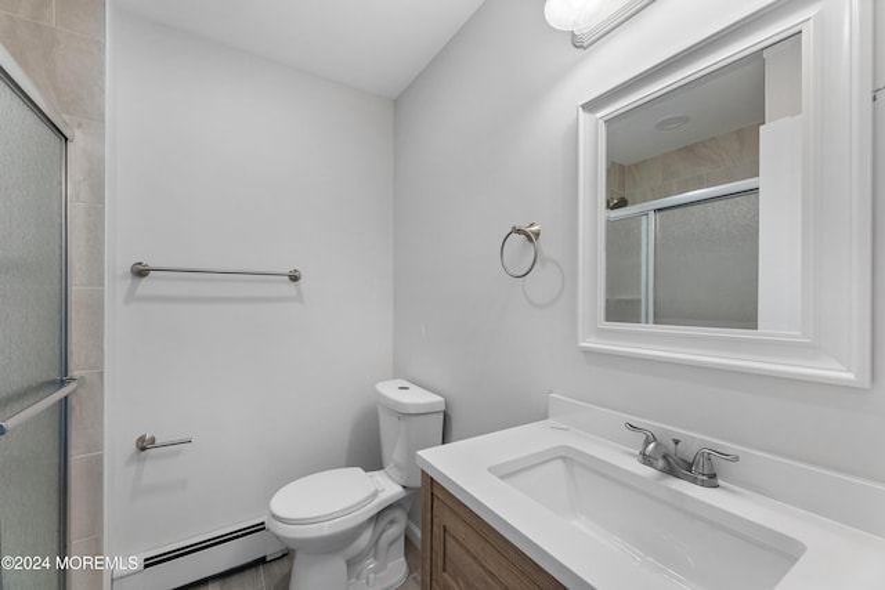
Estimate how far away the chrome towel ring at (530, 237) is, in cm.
116.5
